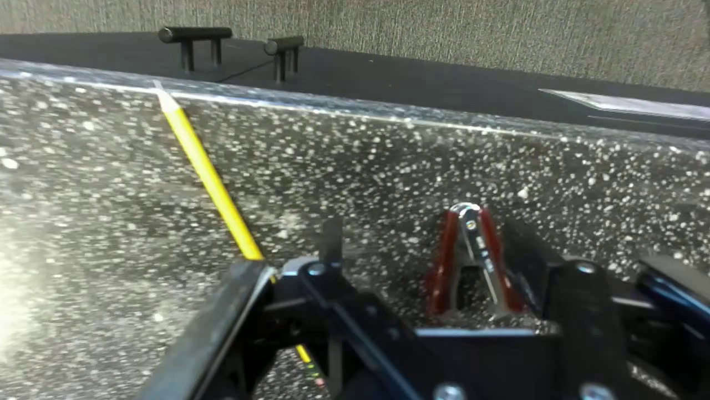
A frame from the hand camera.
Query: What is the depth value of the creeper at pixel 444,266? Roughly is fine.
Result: ~23 cm
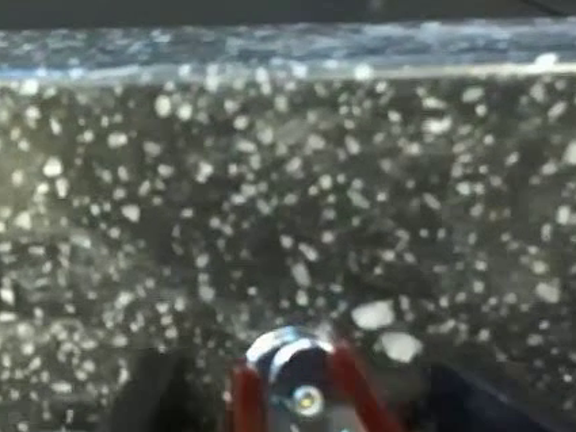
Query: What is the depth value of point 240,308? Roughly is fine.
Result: ~16 cm
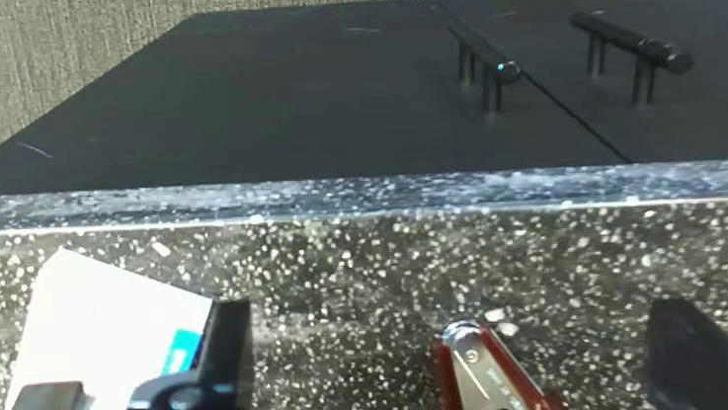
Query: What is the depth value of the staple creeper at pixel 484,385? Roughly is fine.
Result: ~24 cm
